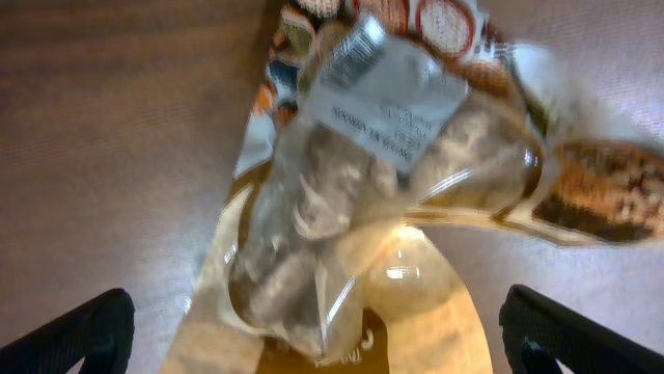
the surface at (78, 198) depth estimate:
156 mm
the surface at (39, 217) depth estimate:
159 mm
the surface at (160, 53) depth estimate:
130 mm
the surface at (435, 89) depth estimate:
107 mm
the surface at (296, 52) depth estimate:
127 mm
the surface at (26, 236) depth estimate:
163 mm
